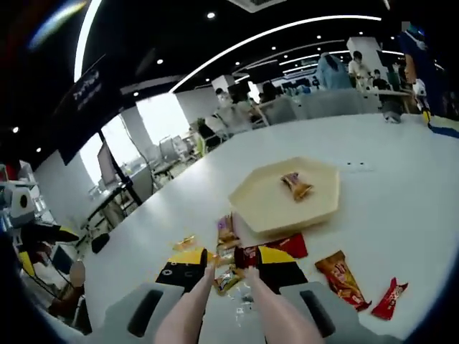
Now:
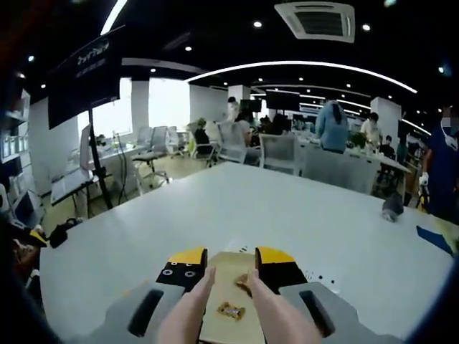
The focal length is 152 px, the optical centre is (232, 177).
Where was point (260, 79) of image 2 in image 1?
[237, 63]
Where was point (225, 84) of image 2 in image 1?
[207, 80]
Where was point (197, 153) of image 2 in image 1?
[208, 147]
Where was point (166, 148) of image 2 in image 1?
[177, 155]
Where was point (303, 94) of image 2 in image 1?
[281, 61]
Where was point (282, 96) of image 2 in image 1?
[262, 68]
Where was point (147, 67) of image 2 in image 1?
[130, 94]
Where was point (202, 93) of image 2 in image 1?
[190, 97]
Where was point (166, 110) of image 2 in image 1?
[163, 124]
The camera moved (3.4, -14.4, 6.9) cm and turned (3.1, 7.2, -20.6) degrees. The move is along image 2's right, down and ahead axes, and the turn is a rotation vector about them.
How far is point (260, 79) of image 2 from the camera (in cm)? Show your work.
Same point in image 1: (237, 63)
Lens distortion: too large to triangulate
Depth ≈ 478.2 cm
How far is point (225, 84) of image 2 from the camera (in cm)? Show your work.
Same point in image 1: (207, 80)
Lens distortion: too large to triangulate
Depth ≈ 556.2 cm
